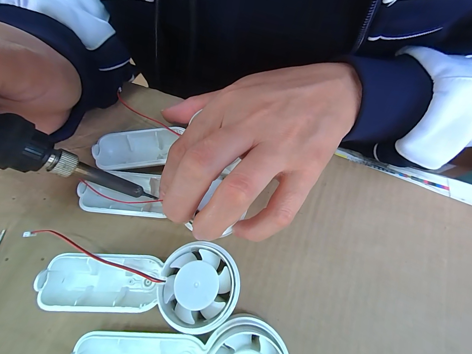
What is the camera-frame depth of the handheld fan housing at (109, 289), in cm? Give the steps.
Opposite edges: (33, 288), (240, 288)
Actual span across the line of sight: about 12.3 cm
Apparent span = 240 - 33 = 207 px
Focal length: about 220 px
Distance from the camera = focal length * actual span / apparent span = 220 * 12.3 / 207 = 13.1 cm
